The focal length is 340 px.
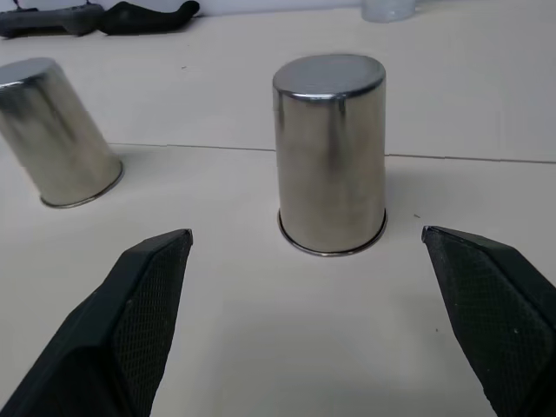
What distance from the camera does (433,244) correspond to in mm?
98

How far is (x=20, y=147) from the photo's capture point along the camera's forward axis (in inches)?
8.05

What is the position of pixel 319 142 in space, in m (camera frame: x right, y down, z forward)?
(0.018, -0.026, 0.138)

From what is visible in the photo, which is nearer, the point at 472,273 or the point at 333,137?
the point at 472,273

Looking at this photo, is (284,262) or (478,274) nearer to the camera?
(478,274)

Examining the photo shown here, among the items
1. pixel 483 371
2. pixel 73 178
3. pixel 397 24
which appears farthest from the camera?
pixel 397 24

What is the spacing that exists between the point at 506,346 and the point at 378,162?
0.099 meters

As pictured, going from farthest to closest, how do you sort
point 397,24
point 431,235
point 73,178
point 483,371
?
point 397,24, point 73,178, point 431,235, point 483,371

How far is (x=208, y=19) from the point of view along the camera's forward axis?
0.560m

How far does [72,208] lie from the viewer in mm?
230

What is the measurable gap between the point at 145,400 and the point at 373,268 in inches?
4.68

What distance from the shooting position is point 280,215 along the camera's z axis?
7.74 inches

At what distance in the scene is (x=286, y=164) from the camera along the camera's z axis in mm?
153

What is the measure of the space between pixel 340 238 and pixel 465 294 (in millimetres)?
86

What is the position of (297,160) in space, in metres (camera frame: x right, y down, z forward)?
(0.010, -0.021, 0.146)

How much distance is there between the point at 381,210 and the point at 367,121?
5.5 cm

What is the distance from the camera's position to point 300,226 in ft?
0.554

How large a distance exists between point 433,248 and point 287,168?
7.4cm

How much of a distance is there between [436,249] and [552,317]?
0.129ft

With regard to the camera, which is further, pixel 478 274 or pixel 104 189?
pixel 104 189

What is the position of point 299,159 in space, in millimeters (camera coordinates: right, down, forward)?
(11, -21, 146)

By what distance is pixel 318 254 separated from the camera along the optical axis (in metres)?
0.172

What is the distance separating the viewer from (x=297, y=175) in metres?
0.151
